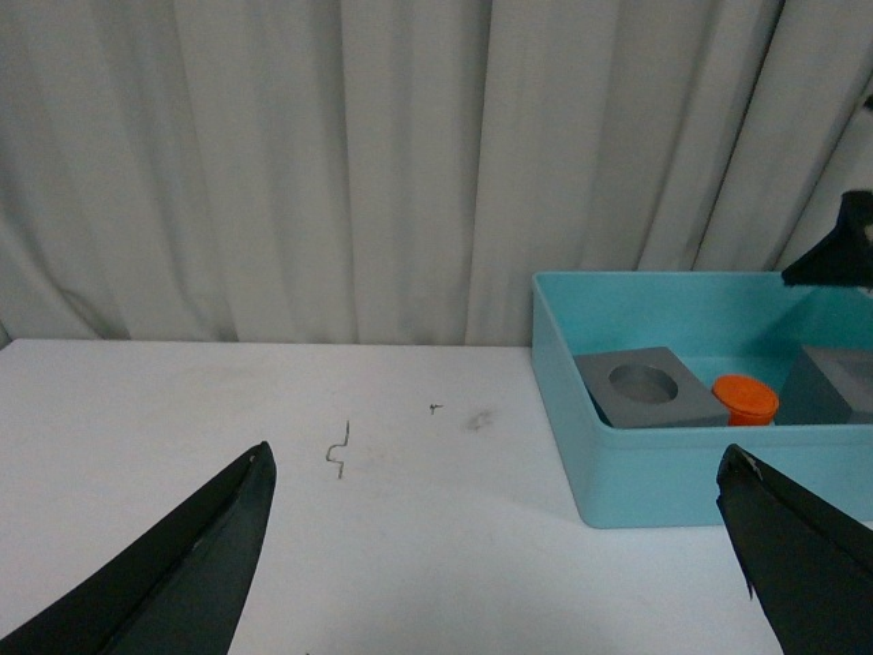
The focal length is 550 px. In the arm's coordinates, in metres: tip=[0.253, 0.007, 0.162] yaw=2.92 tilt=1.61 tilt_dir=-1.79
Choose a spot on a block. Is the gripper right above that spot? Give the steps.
Block: at (641, 388)
Where the gripper would land: below the image
Error right in the image: about 0.158 m
Error up in the image: about 0.277 m
Image right, in the arm's axes = (cos(yaw), sin(yaw)) = (cos(2.92), sin(2.92)) = (-0.976, 0.220)
Image up, in the arm's axes = (-sin(yaw), cos(yaw)) = (-0.220, -0.976)
Move = error right * image right + error up * image up = 0.158 * (-0.976, 0.220) + 0.277 * (-0.220, -0.976) = (-0.215, -0.236) m
Goal = tip + move = (0.253, 0.007) + (-0.215, -0.236) = (0.038, -0.229) m
Distance to move = sqrt((-0.215)^2 + (-0.236)^2) = 0.319 m
Lined up (within 0.02 m)? 0.319 >= 0.02, so no
